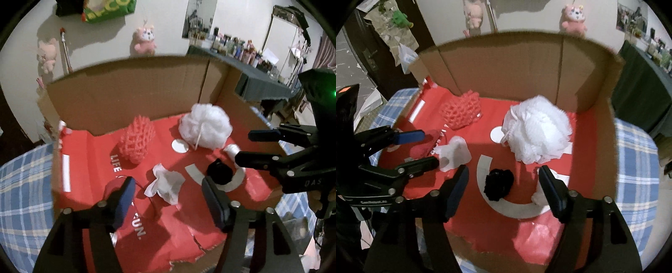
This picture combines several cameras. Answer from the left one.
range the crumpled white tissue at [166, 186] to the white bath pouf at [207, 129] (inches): 4
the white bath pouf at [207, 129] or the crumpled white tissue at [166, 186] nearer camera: crumpled white tissue
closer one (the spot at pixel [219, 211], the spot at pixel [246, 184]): spot at pixel [219, 211]
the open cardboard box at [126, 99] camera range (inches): 8
